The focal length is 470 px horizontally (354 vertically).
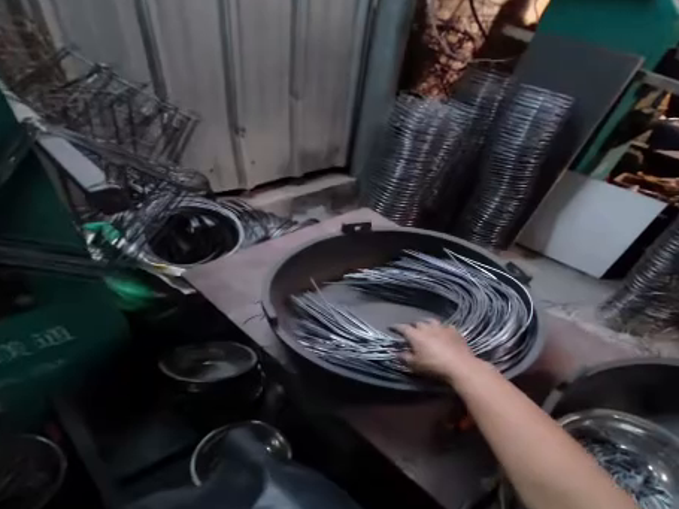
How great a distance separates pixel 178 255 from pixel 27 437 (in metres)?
0.610

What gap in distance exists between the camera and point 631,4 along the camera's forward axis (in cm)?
125.8

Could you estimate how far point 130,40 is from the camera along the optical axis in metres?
1.113

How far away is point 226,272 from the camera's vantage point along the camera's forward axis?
83.3 cm

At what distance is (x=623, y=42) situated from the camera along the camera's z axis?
128.0cm

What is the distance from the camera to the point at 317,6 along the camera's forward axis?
4.287 feet

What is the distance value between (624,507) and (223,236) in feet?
3.557

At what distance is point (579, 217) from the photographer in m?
1.661

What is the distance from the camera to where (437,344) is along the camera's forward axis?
1.608ft

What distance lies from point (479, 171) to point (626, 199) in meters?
0.504

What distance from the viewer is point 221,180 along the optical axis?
1.595 metres

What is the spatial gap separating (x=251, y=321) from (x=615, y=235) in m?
1.410

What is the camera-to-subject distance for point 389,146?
1.403 meters

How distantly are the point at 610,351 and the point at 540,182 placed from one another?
3.283 ft

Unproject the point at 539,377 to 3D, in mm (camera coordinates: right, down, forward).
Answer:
(296, 242, 673)

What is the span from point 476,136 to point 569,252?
65.5 cm

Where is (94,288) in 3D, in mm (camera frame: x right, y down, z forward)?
(-411, 76, 820)

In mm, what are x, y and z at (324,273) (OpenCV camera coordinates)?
(-24, 43, 784)
